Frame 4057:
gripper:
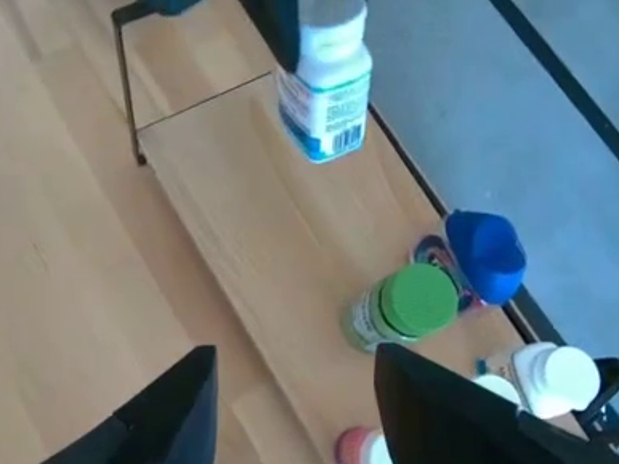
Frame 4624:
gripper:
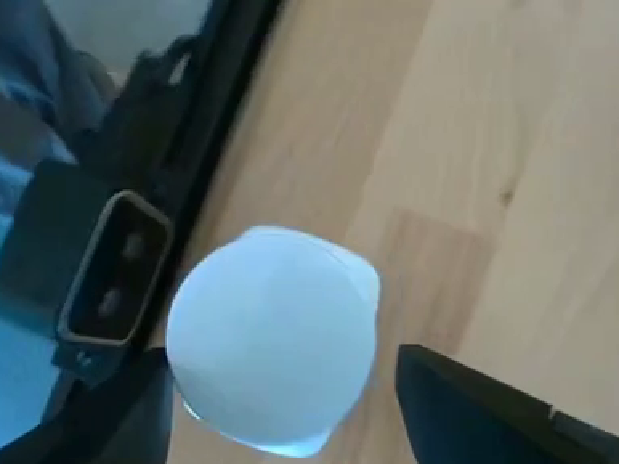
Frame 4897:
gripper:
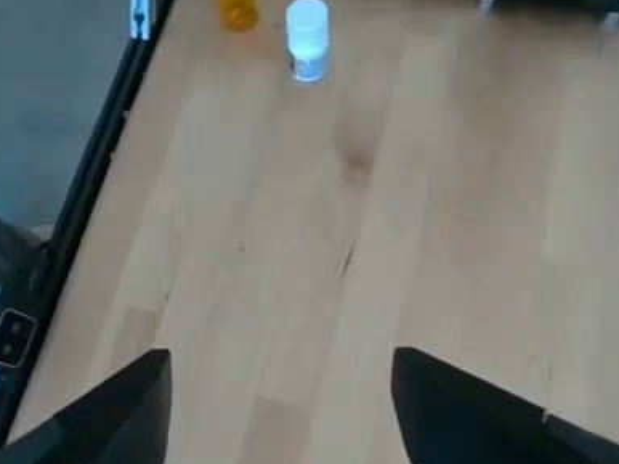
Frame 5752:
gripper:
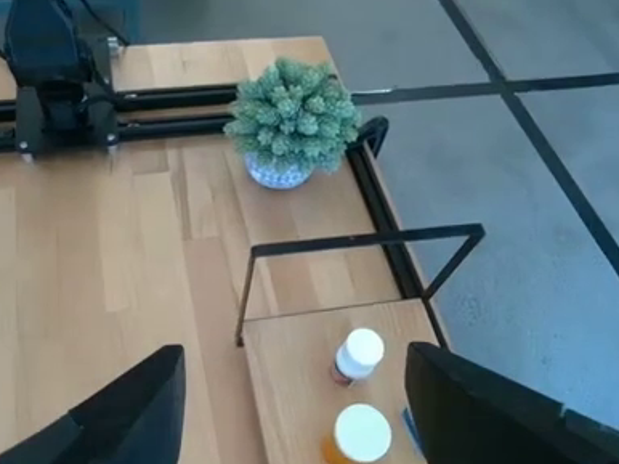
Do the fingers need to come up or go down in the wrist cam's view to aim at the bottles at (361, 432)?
down
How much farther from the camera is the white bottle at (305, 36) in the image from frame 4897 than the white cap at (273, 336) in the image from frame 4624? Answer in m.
0.326 m
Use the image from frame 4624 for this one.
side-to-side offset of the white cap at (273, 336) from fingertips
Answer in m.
left by 0.005 m
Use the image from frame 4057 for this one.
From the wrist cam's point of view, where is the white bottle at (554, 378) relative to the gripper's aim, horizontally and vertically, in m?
right by 0.191 m and down by 0.121 m
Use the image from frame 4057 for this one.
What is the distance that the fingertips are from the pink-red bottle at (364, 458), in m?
0.257 m
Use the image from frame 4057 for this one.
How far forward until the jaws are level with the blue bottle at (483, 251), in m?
0.238 m
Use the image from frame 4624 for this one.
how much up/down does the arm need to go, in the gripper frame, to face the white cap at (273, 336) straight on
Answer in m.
up by 0.011 m
